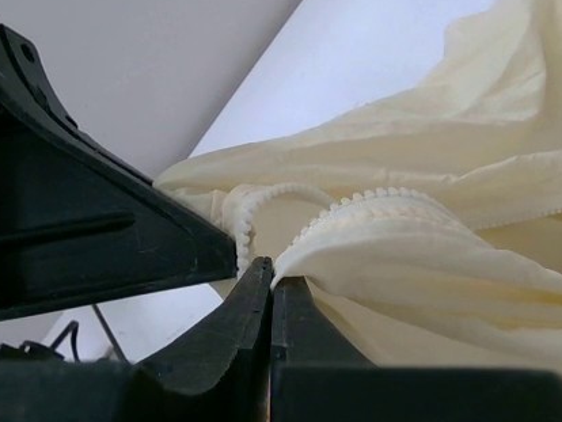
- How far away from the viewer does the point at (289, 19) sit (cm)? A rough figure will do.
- roughly 85 cm
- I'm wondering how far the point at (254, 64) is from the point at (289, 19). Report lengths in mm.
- roughly 91 mm
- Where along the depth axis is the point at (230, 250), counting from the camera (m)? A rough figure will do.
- roughly 0.17 m
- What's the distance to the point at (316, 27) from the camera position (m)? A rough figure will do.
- roughly 0.76 m
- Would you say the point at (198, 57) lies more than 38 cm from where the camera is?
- yes
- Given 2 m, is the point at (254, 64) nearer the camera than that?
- yes
